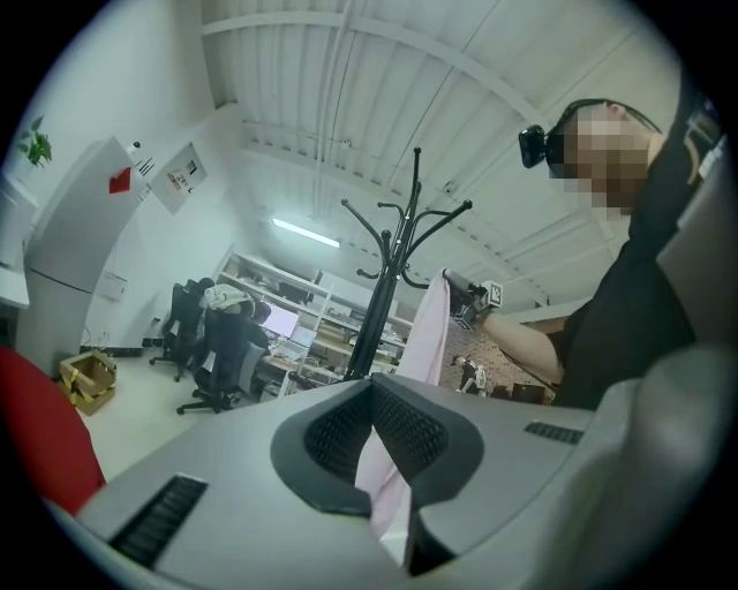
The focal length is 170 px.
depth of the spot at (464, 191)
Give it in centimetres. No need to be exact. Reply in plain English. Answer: The distance between the lens and the spot at (464, 191) is 151 cm.
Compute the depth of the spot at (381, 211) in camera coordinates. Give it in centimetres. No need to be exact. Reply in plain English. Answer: From the viewpoint of this photo, the spot at (381, 211) is 221 cm away.
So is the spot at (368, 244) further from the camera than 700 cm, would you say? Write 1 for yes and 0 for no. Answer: 0
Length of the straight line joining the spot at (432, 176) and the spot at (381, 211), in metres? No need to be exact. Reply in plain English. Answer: The straight-line distance between the spot at (432, 176) and the spot at (381, 211) is 0.87 m.
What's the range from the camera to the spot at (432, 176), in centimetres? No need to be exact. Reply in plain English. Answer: The camera sees the spot at (432, 176) at a depth of 150 cm.
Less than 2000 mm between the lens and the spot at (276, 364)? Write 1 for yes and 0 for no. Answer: 1
